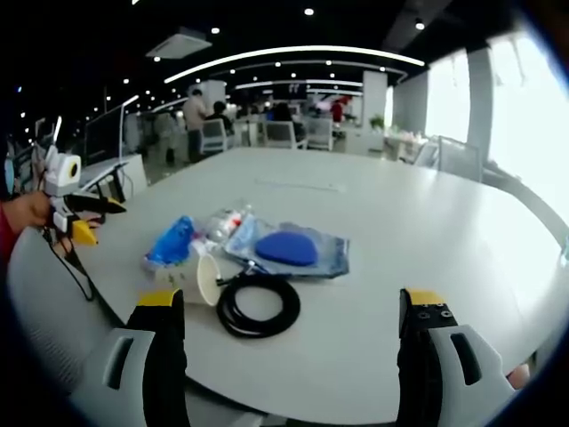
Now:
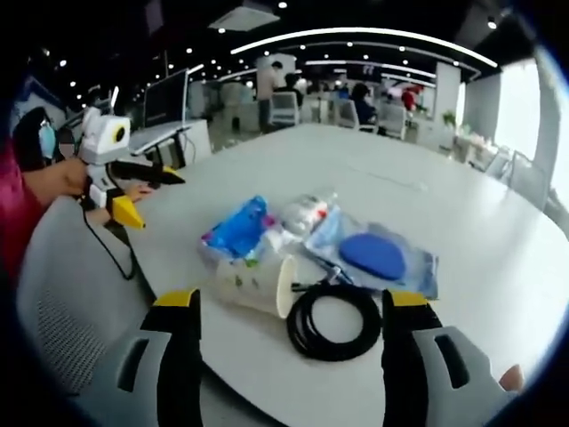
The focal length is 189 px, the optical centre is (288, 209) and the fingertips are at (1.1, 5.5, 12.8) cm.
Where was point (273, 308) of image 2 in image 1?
[199, 294]
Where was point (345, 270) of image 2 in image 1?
[260, 264]
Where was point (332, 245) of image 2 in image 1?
[248, 246]
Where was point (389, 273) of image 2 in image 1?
[302, 260]
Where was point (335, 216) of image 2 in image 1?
[249, 222]
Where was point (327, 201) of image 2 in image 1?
[240, 211]
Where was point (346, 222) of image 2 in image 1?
[260, 226]
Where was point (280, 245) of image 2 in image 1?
[204, 252]
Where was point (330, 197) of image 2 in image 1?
[243, 208]
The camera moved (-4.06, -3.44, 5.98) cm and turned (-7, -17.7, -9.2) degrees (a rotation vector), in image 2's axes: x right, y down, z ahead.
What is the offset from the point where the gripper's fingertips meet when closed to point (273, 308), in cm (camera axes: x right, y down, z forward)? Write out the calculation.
In image 1: (199, 294)
Lens distortion: large, but it has little effect on this depth
With the camera's turn undone = (199, 294) rotated by (7, 17.7, 9.2) degrees = (256, 252)
Disparity in y = 252 - 308 = -56 px
Pixels from centre = 252 - 209 = 43 px
Depth = (focal length * move down - pixels from centre * move ahead) / disparity = (189 * (-3.44) - 43 * 5.98) / (-56) = (-650.16 - 257.14) / (-56) = -907.3 / (-56) = 16.2 cm
Right of the camera: about -1.4 cm
Down from the camera: about 9.3 cm
From the fingertips = (right, down, depth) - fingertips = (-1.4, 9.3, 16.2) - (1.1, 5.5, 12.8) = (-2.5, 3.8, 3.4) cm
Between the fingers? no
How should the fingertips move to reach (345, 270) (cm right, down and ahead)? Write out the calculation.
In image 1: (260, 264)
Lens distortion: too large to triangulate
Depth by eye: about 24.6 cm
Right of the camera: about 8.0 cm
Down from the camera: about 8.5 cm
From the fingertips = (right, down, depth) - fingertips = (8.0, 8.5, 24.6) - (1.1, 5.5, 12.8) = (6.9, 3.0, 11.8) cm
Between the fingers? no
